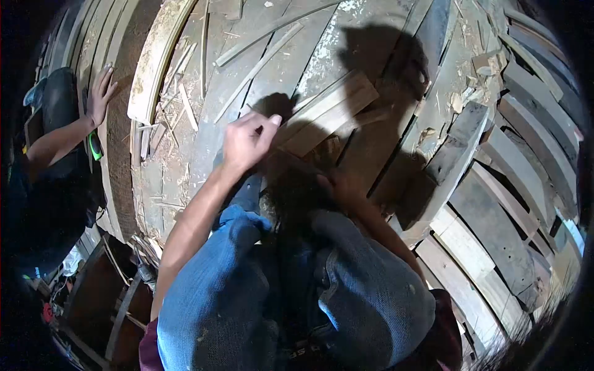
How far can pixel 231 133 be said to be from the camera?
0.948 feet

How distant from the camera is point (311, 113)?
15.52 inches

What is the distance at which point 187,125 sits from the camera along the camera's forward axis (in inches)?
17.33

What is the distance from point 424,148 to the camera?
0.473 m

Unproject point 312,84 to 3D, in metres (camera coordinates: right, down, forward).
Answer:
(0.026, -0.237, 0.411)

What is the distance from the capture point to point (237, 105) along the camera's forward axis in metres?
0.422

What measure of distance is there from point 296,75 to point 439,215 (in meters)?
0.676

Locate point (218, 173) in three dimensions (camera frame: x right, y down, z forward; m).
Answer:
(-0.141, -0.018, 0.302)

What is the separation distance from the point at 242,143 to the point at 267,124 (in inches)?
2.01

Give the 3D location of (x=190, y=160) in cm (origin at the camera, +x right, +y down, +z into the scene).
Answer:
(-32.6, -7.1, 49.0)

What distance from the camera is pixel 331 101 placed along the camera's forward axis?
38.4 centimetres

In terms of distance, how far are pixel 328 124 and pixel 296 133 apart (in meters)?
0.075

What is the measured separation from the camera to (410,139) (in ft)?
1.584

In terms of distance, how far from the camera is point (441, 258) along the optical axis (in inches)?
22.38

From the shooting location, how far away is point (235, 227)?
10.32 inches
